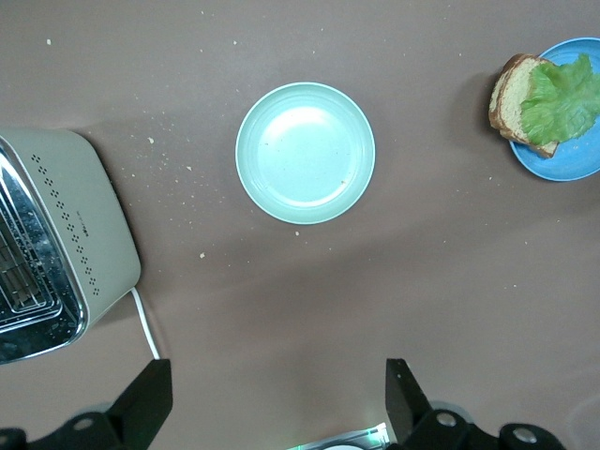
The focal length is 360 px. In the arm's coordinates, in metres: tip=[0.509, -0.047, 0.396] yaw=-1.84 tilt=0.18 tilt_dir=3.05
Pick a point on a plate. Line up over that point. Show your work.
Plate: pixel (305, 145)
Spot straight below the gripper: (287, 202)
Gap right in the picture ≈ 0.029 m
Gap up in the picture ≈ 0.083 m
Picture right, in the arm's axes = (cos(yaw), sin(yaw)) = (cos(-1.84), sin(-1.84)) = (-0.266, -0.964)
Picture up, in the arm's axes = (-sin(yaw), cos(yaw)) = (0.964, -0.266)
Move = gap right × picture right + gap up × picture up = 0.029 × (-0.266, -0.964) + 0.083 × (0.964, -0.266) = (0.072, -0.050) m
New position = tip + move = (0.509, -0.047) + (0.072, -0.050) = (0.581, -0.097) m
Length of the move = √(0.072² + (-0.050)²) = 0.088 m
Lined up before moving (within 0.02 m)? 0.088 ≥ 0.02, so no
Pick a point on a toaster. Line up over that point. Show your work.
Toaster: pixel (69, 262)
Spot straight below the gripper: (287, 202)
Gap right in the picture ≈ -0.233 m
Gap up in the picture ≈ -0.026 m
Picture right, in the arm's axes = (cos(yaw), sin(yaw)) = (cos(-1.84), sin(-1.84)) = (-0.266, -0.964)
Picture up, in the arm's axes = (-sin(yaw), cos(yaw)) = (0.964, -0.266)
Move = gap right × picture right + gap up × picture up = -0.233 × (-0.266, -0.964) + (-0.026) × (0.964, -0.266) = (0.037, 0.232) m
New position = tip + move = (0.509, -0.047) + (0.037, 0.232) = (0.546, 0.185) m
Length of the move = √(0.037² + 0.232²) = 0.235 m
Lined up before moving (within 0.02 m)? 0.235 ≥ 0.02, so no
